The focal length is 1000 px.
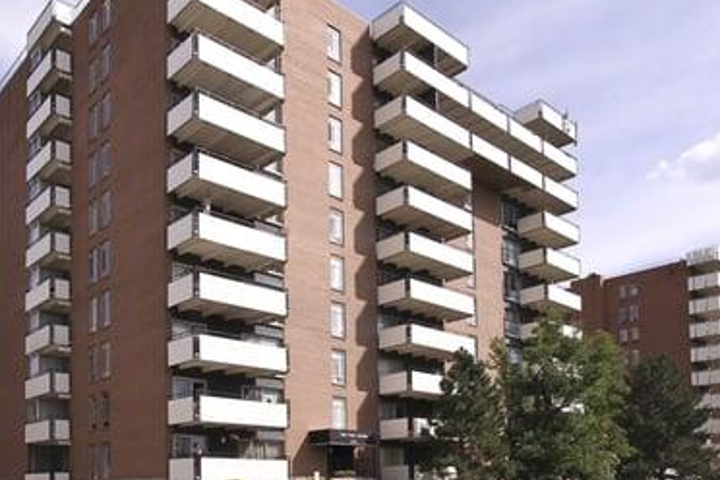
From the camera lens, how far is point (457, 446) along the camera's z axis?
53.7 metres

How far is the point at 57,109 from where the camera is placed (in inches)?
2358

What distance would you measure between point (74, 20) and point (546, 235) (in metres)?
38.2

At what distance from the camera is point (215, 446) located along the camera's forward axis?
47.8 meters

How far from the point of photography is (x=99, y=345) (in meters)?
53.3

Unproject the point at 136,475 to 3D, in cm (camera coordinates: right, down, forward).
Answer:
(-1064, 1118, 4754)

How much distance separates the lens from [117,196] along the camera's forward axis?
52948mm

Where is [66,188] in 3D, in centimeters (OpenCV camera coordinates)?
(-1753, -307, 5920)

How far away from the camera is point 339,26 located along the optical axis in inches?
2324

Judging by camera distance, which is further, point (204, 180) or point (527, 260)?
point (527, 260)

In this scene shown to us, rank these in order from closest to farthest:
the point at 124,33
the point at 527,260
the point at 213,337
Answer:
1. the point at 213,337
2. the point at 124,33
3. the point at 527,260

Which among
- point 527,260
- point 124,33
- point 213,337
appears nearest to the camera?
point 213,337

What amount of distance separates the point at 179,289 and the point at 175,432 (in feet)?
21.8

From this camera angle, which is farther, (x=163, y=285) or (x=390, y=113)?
(x=390, y=113)

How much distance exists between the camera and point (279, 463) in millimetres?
47535

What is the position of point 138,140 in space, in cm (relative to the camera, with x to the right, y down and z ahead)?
(-1146, -516, 5121)

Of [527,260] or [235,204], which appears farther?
[527,260]

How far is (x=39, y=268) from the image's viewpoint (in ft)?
203

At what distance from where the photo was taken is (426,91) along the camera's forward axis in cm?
6378

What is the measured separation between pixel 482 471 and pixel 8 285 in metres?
35.1

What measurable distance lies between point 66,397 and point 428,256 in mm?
22554

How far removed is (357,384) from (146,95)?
1948 centimetres

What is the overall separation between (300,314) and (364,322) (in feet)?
19.4
